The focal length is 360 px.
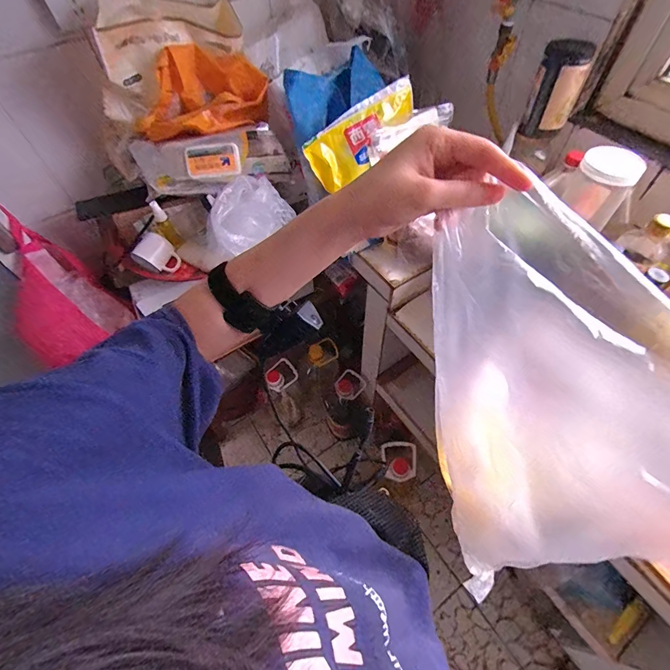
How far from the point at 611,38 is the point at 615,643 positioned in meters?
1.224

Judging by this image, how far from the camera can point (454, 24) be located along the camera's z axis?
0.770 metres

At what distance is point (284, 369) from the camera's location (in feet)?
3.714

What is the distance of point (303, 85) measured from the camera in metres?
0.681

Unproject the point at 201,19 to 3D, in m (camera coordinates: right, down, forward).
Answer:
(-0.239, -0.567, 0.653)

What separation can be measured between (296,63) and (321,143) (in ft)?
0.682

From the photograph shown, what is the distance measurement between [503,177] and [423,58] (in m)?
0.759

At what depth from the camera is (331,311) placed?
3.704 feet

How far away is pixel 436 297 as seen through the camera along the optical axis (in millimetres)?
294

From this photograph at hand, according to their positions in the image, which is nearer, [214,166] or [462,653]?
[214,166]

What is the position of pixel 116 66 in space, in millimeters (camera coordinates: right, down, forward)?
(-333, -409, 554)

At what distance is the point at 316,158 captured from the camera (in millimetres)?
661

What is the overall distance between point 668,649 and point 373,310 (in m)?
0.940

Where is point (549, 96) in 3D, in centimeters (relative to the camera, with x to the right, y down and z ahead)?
(40.7, -45.2, 69.0)

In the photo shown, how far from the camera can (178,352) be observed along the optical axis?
312 millimetres

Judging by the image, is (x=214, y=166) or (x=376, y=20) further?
(x=376, y=20)

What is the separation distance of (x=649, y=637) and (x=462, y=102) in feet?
4.103

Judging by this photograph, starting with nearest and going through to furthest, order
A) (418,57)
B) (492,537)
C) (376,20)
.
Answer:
(492,537)
(376,20)
(418,57)

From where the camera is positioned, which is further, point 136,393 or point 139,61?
point 139,61

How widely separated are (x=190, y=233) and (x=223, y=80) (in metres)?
0.286

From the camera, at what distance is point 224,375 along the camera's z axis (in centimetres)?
113.3

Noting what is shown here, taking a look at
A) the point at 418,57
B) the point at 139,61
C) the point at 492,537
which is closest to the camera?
the point at 492,537

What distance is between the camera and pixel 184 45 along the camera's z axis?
594 mm
